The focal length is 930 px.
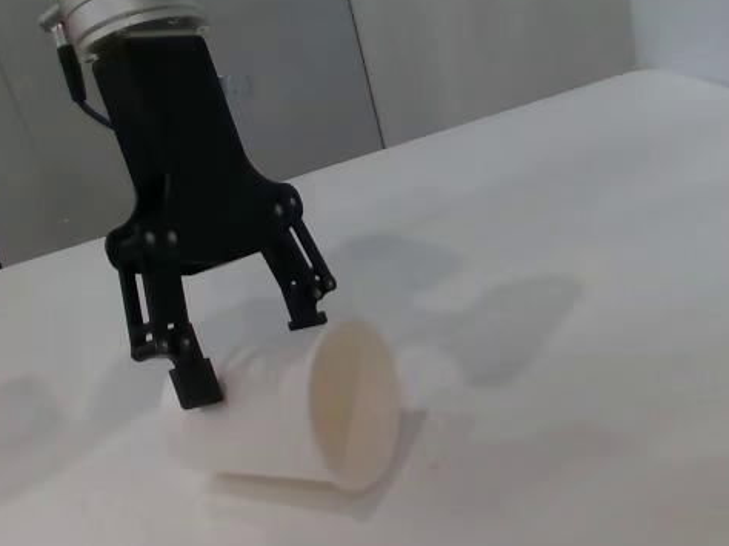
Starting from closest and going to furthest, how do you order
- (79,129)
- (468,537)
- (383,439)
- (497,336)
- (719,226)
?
1. (468,537)
2. (383,439)
3. (497,336)
4. (719,226)
5. (79,129)

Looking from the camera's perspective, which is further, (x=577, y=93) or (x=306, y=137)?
(x=306, y=137)

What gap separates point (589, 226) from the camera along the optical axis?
0.575m

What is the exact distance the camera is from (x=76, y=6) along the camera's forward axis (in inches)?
14.11

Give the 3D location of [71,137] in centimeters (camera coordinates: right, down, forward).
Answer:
(-61.4, -28.5, 197.4)

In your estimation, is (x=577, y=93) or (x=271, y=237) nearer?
(x=271, y=237)

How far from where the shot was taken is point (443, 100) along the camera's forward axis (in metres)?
1.786

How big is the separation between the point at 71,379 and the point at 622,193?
0.361 metres

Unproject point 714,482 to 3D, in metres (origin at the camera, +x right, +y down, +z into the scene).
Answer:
(0.134, 0.080, 0.357)

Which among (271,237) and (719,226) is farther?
(719,226)

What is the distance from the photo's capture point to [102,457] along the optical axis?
45.6 cm

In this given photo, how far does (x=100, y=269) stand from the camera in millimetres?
668

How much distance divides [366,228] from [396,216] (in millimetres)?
25

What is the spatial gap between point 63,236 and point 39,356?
157.0cm

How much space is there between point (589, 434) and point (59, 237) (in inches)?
72.28

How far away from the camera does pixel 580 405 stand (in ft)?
1.364

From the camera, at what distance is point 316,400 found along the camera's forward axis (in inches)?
14.63

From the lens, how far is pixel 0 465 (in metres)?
0.468

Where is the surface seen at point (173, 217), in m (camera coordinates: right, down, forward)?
(-0.074, -0.021, 0.361)

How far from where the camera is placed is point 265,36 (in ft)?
6.597

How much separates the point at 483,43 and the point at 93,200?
0.959 metres

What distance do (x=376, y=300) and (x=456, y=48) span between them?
119.5 cm

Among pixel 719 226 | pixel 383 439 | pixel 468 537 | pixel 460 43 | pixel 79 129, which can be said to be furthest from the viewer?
pixel 79 129
